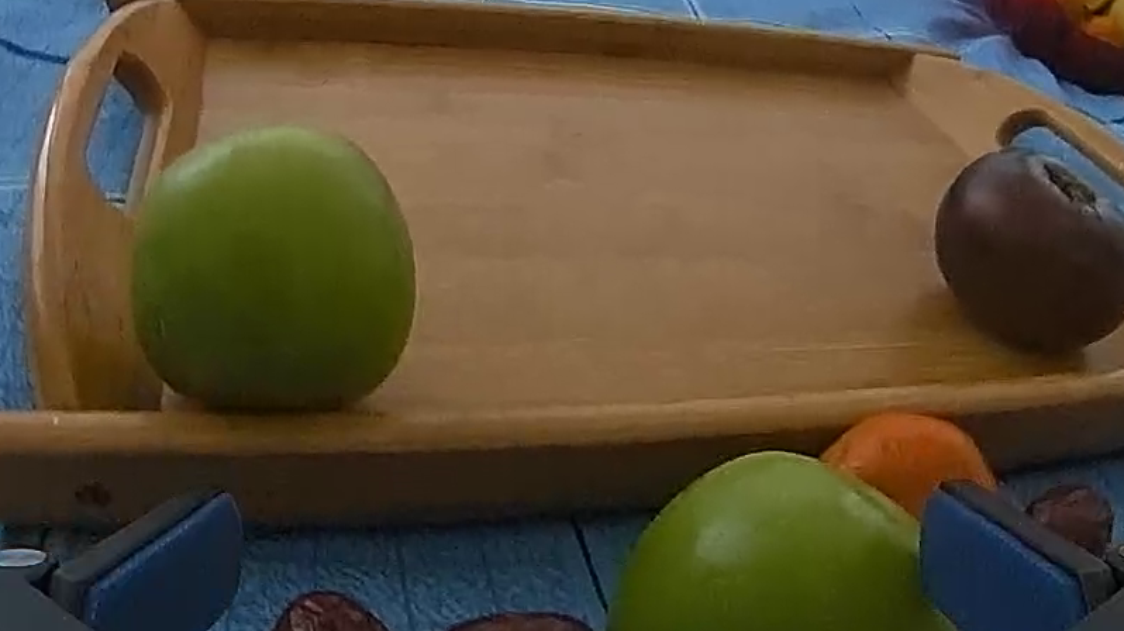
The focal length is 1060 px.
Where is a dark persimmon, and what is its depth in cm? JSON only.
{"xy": [1040, 251], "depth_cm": 26.7}
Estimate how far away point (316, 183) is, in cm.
19.0
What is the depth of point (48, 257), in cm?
20.4
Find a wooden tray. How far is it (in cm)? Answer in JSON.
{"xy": [593, 138], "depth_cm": 36.0}
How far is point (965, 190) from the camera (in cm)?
28.7
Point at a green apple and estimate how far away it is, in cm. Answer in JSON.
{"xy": [273, 266], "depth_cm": 18.1}
